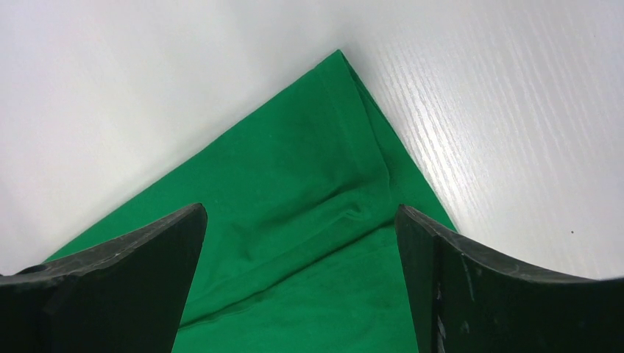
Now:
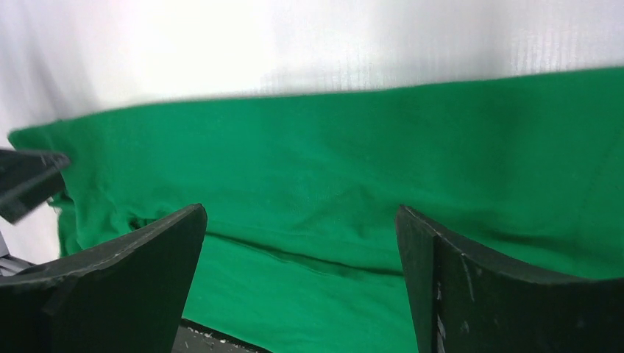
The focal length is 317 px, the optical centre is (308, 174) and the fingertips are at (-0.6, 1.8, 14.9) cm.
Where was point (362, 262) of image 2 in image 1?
[269, 280]
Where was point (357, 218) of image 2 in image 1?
[241, 248]
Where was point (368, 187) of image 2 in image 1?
[236, 222]
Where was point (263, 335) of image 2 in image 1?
out of view
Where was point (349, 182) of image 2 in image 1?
[223, 226]
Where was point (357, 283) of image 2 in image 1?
[275, 299]
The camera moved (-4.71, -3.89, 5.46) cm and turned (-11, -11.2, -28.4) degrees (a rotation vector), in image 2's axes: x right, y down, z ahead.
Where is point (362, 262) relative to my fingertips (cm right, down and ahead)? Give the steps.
Match in image 1: (269, 280)
Lens distortion: small
Without the rotation = (269, 280) rotated by (11, 11.2, 28.4) degrees = (300, 202)
Parallax in x = 300 - 362 = -62 px
Pixels from centre = 300 - 308 = -8 px
Depth = (focal length * move right - pixels from centre * move ahead) / parallax = (317 * (-4.71) - (-8) * 5.46) / (-62) = (-1493.07 - (-43.68)) / (-62) = -1449.39 / (-62) = 23.4 cm
Right of the camera = (x - centre x) * depth / focal length = (362 - 308) * 23.4 / 317 = 4.0 cm
Down from the camera = (y - centre y) * depth / focal length = (262 - 174) * 23.4 / 317 = 6.5 cm
Offset = (right, down, depth) - fingertips = (4.0, 6.5, 23.4) - (-0.6, 1.8, 14.9) = (4.6, 4.7, 8.5) cm
Would the fingertips close on that exact spot? no
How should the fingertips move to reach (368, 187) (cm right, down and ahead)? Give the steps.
Match in image 1: (236, 222)
Lens distortion: small
Without the rotation = (236, 222) rotated by (11, 11.2, 28.4) degrees = (298, 139)
Parallax in x = 298 - 368 = -70 px
Pixels from centre = 298 - 308 = -10 px
Depth = (focal length * move right - pixels from centre * move ahead) / parallax = (317 * (-4.71) - (-10) * 5.46) / (-70) = (-1493.07 - (-54.6)) / (-70) = -1438.47 / (-70) = 20.5 cm
Right of the camera = (x - centre x) * depth / focal length = (368 - 308) * 20.5 / 317 = 3.9 cm
Down from the camera = (y - centre y) * depth / focal length = (187 - 174) * 20.5 / 317 = 0.8 cm
Offset = (right, down, depth) - fingertips = (3.9, 0.8, 20.5) - (-0.6, 1.8, 14.9) = (4.5, -1.0, 5.6) cm
Would the fingertips close on that exact spot? no
